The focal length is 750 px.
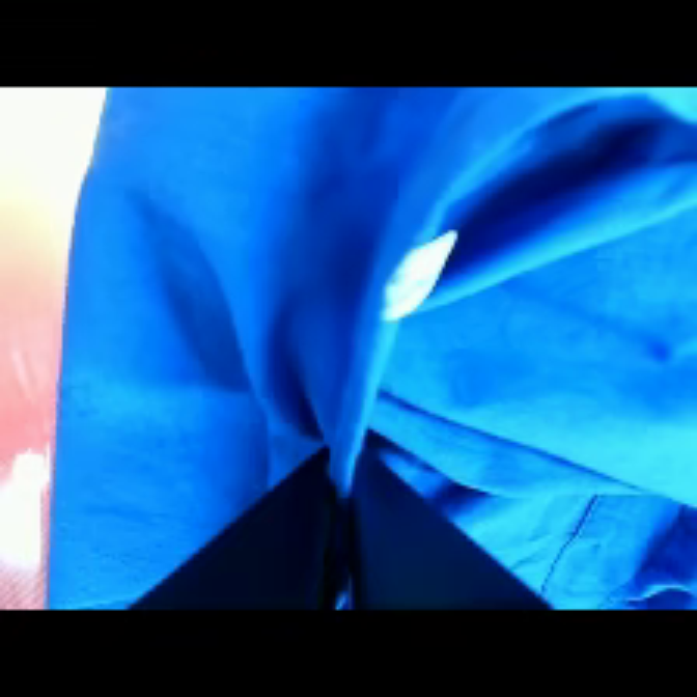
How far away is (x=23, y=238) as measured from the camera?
0.152 m

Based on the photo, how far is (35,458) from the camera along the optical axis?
0.581 feet

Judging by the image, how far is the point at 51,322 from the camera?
162 mm

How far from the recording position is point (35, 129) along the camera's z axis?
144 mm

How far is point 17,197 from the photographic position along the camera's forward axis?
5.84 inches

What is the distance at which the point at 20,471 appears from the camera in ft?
0.582

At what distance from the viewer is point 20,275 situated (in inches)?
6.13

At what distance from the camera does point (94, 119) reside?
14.5 centimetres
